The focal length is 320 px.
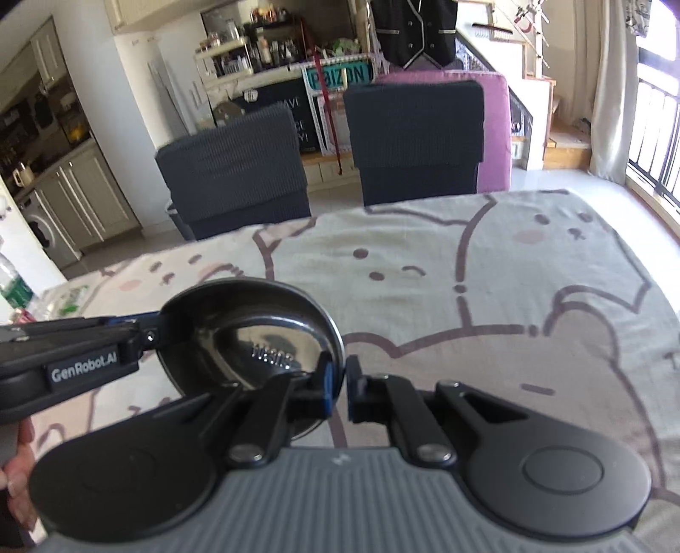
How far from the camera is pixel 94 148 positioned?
1539mm

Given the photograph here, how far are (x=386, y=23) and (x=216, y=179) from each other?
4.236ft

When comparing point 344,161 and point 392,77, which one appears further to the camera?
point 344,161

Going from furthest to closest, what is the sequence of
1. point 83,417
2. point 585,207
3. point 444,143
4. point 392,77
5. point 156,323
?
1. point 392,77
2. point 444,143
3. point 585,207
4. point 83,417
5. point 156,323

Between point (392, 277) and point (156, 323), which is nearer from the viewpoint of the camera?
point (156, 323)

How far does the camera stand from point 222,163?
0.738 metres

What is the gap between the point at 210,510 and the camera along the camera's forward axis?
39mm

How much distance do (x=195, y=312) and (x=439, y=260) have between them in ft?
0.965

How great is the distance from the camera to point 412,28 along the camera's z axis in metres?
1.190

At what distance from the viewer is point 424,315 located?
32.0cm

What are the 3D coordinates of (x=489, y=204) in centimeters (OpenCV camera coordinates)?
(22.7, -12.8, 42.8)

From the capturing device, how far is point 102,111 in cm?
134.8

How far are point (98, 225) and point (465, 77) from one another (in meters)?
2.789

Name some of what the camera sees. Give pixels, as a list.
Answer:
- bottle [17, 289]

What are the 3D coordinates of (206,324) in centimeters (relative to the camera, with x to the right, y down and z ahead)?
(-7.7, 2.0, 16.9)

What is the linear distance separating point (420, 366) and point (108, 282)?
0.552 m

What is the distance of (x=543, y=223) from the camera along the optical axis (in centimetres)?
38.2

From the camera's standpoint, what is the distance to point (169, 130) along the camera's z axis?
5.852 feet
